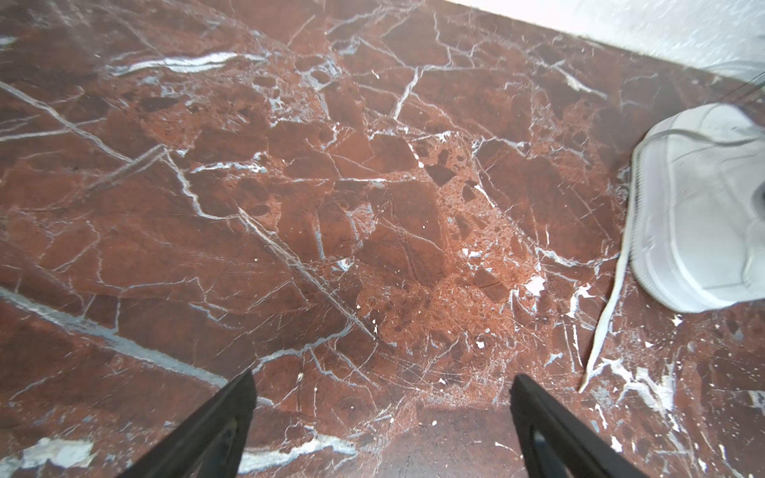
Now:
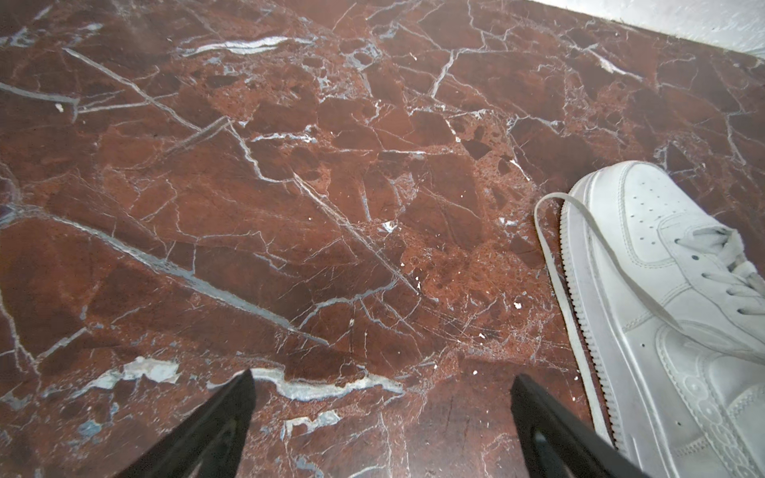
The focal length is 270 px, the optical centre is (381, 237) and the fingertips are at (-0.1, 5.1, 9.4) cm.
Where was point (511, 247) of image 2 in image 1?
[475, 280]
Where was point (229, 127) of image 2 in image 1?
[165, 157]
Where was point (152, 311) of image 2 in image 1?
[62, 381]
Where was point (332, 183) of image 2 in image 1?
[282, 217]
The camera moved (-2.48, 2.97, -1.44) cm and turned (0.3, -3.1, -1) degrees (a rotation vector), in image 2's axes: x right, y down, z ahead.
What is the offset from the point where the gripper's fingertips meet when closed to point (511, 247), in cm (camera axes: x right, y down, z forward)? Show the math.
Same point in image 1: (475, 280)
Lens distortion: small
With the camera's turn undone = (475, 280) rotated by (-0.3, 3.1, 1) degrees = (491, 284)
Parallax in y = 284 − 247 = 37 px
Pixels from centre = 284 − 237 = 47 px
Depth = (focal length × move down − pixels from centre × move ahead) ÷ parallax = (270 × 2.97 − 47 × (-1.44)) ÷ 37 = (801.9 − (-67.68)) ÷ 37 = 869.58 ÷ 37 = 23.5 cm
Right of the camera = (x − centre x) × depth ÷ focal length = (511 − 381) × 23.5 ÷ 270 = 11.3 cm
Down from the camera = (y − centre y) × depth ÷ focal length = (247 − 237) × 23.5 ÷ 270 = 0.9 cm
Offset = (right, down, depth) − fingertips = (11.3, 0.9, 23.5) − (-0.1, 5.1, 9.4) = (11.4, -4.2, 14.1) cm
Would closing now pinch that exact spot? no
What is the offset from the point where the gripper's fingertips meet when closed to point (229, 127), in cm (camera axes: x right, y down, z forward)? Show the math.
Same point in image 1: (165, 157)
Lens distortion: small
With the camera's turn undone = (165, 157) rotated by (-0.3, 3.1, 1) degrees = (190, 158)
Parallax in x = 190 − 229 = -39 px
Pixels from centre = 190 − 381 = -191 px
Depth = (focal length × move right − pixels from centre × move ahead) ÷ parallax = (270 × (-2.48) − (-191) × (-1.44)) ÷ (-39) = (-669.6 − 275.04) ÷ (-39) = -944.64 ÷ (-39) = 24.2 cm
Right of the camera ≈ -13.7 cm
Down from the camera ≈ -9.3 cm
Offset = (right, down, depth) − fingertips = (-13.7, -9.3, 24.2) − (-0.1, 5.1, 9.4) = (-13.6, -14.4, 14.8) cm
Would closing now pinch that exact spot? no
